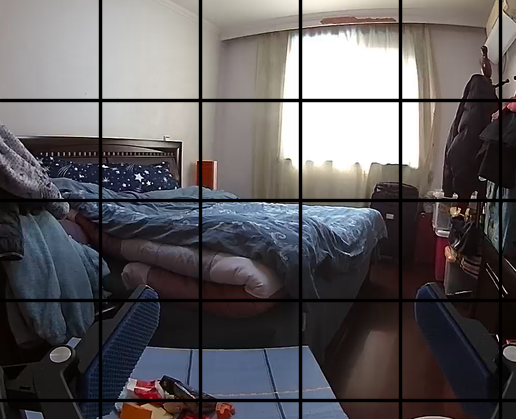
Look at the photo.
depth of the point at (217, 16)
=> ~3.27 metres
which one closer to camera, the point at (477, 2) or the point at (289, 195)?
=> The point at (477, 2)
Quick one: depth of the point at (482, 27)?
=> ~2.27 metres
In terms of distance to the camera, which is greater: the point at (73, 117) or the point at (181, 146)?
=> The point at (181, 146)
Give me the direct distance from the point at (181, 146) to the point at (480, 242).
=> ~3.00 metres
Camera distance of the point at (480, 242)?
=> ~1.52 metres
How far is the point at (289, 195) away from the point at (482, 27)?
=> ~2.96 metres
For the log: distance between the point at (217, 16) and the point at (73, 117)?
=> ~2.19 metres
